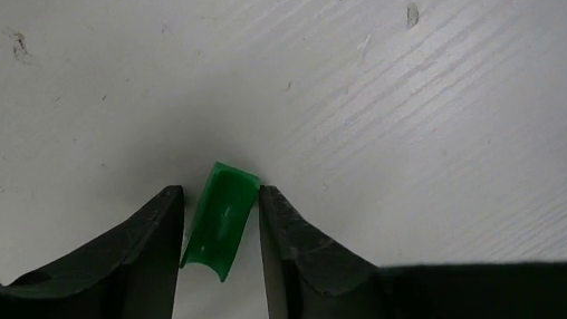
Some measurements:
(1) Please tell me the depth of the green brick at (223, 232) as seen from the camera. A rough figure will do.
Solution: around 14 centimetres
